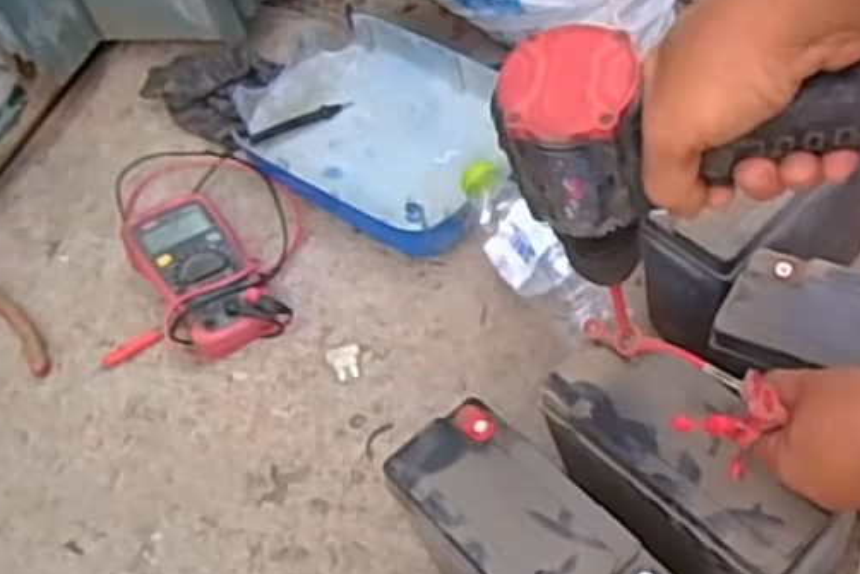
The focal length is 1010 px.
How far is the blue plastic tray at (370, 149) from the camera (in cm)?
87.3
